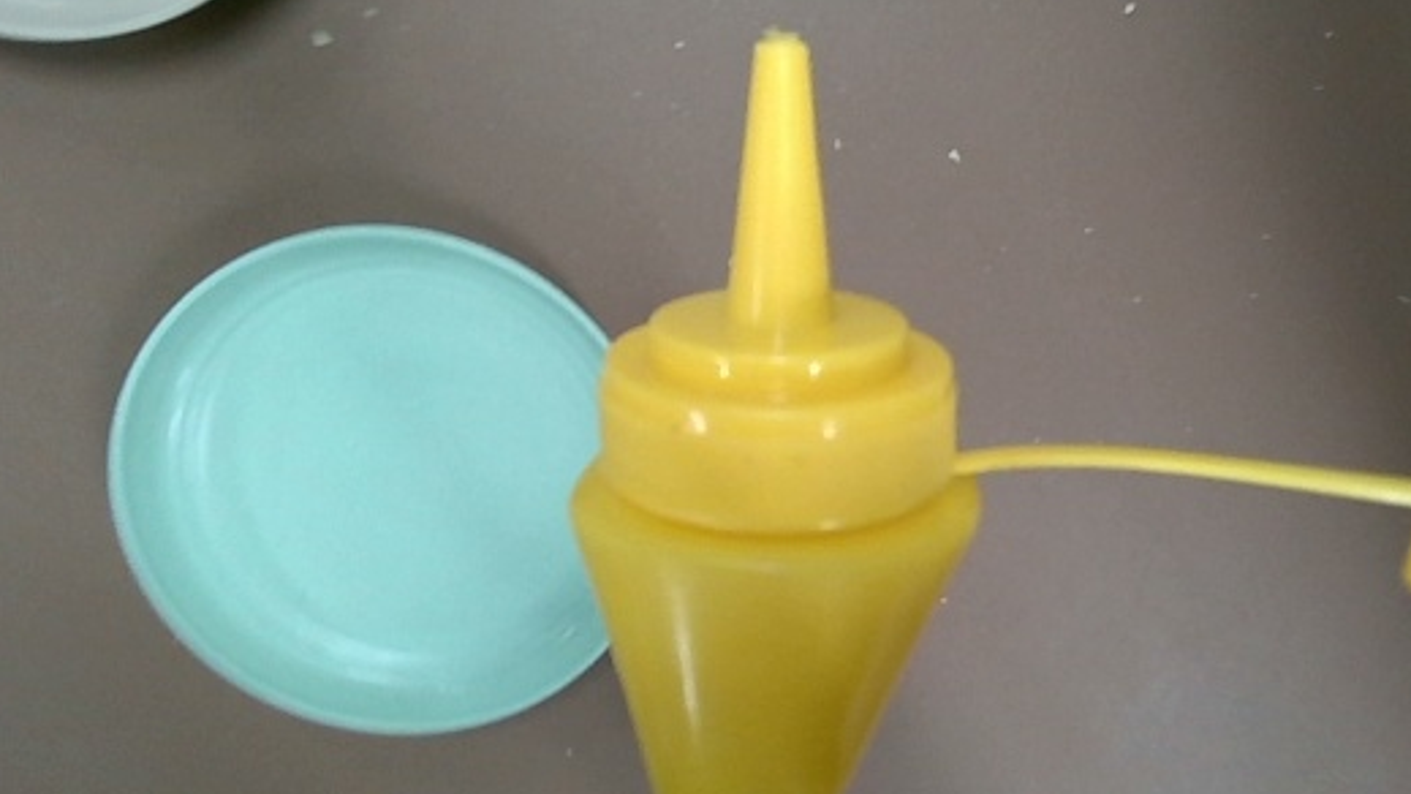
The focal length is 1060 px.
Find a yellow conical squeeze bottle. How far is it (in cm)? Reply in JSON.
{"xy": [776, 515], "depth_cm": 9.7}
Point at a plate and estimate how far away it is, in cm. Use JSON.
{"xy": [352, 436], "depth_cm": 40.7}
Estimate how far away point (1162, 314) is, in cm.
44.1
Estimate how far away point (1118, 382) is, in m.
0.446
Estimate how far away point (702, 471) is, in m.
0.096
